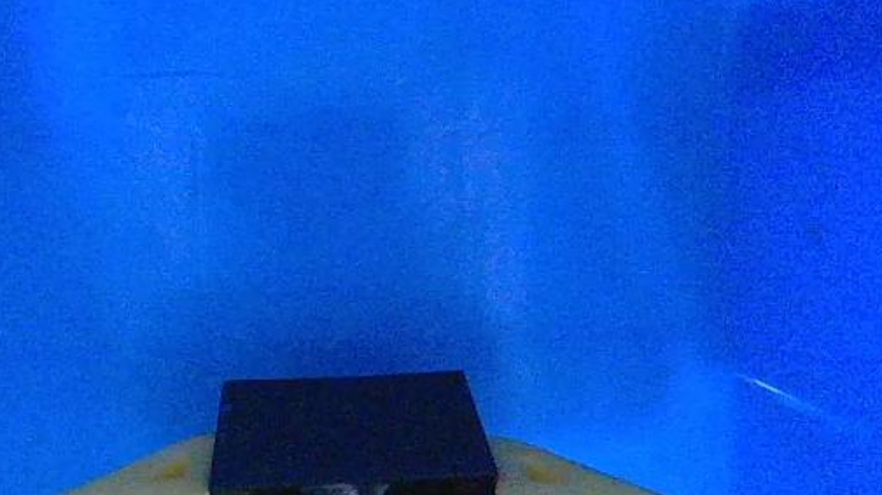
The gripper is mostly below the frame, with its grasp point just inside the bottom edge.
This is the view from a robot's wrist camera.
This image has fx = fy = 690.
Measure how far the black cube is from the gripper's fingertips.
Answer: 1.9 cm
